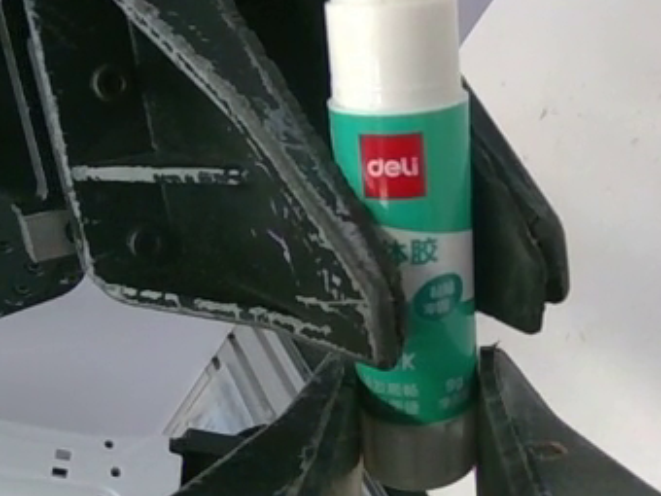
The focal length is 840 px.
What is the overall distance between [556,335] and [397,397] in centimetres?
41.1

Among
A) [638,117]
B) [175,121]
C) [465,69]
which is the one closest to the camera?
[175,121]

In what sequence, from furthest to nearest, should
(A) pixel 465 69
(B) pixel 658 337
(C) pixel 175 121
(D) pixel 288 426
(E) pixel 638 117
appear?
(A) pixel 465 69 → (E) pixel 638 117 → (B) pixel 658 337 → (C) pixel 175 121 → (D) pixel 288 426

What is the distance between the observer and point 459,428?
12.8 centimetres

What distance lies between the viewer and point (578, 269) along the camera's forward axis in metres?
0.524

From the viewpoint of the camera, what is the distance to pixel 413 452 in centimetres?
12.8

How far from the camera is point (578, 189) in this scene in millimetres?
555

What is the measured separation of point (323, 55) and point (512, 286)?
0.199ft

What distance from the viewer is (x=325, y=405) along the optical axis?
112mm

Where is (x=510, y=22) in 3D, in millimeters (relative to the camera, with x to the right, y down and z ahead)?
(155, -193, 708)

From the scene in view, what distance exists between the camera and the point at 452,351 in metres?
0.124

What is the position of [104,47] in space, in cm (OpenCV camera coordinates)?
(-4.0, -3.6, 15.7)

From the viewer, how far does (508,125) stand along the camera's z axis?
2.125 feet

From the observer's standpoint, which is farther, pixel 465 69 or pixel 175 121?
pixel 465 69

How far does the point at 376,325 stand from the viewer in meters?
0.113

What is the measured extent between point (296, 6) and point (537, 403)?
89mm

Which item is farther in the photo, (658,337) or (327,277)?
(658,337)

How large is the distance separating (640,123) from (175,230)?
1.484 ft

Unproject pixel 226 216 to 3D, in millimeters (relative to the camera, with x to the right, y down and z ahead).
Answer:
(-17, -5, 140)

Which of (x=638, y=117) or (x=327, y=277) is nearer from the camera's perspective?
(x=327, y=277)

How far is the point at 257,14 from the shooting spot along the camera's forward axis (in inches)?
6.27

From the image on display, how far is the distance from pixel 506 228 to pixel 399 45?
0.100 feet

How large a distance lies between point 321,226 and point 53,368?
76.7cm
